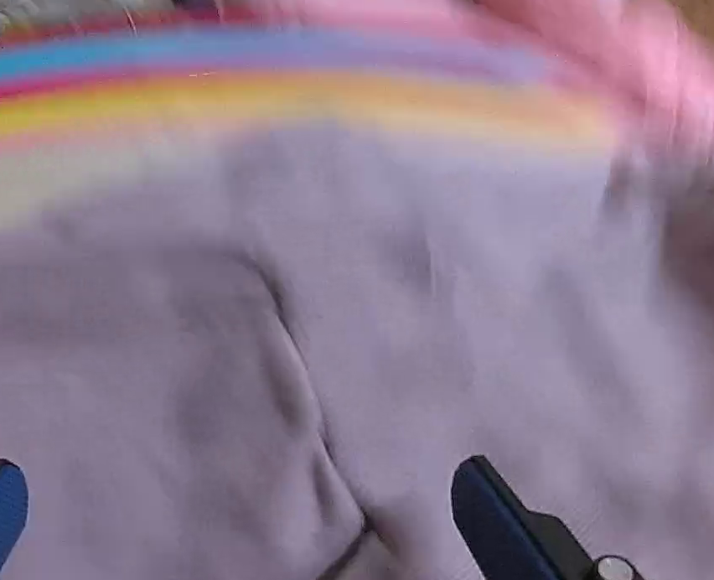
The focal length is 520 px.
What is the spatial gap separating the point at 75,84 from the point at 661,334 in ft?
1.094

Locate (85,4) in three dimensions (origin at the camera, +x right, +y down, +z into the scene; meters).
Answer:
(-0.548, -0.639, 0.893)

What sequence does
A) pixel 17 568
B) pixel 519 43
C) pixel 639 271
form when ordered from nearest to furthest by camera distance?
pixel 17 568 < pixel 639 271 < pixel 519 43

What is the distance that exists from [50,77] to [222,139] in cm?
12.9

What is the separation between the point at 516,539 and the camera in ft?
0.280

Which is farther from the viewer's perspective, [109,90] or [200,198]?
[109,90]

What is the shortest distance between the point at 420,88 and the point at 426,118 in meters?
0.055

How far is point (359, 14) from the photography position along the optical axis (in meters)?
0.838

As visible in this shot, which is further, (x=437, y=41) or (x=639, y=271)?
(x=437, y=41)

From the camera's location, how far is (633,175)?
311mm

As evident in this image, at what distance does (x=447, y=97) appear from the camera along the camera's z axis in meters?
0.381

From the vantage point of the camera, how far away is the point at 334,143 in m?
0.223

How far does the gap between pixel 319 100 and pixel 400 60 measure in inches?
5.65

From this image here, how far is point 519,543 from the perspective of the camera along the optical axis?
0.084 m

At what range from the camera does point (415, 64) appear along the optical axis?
416 millimetres

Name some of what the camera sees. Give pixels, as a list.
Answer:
- pants [158,406]

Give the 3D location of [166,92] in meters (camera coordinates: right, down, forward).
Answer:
(-0.105, -0.116, 0.271)

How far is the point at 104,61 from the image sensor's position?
11.36 inches
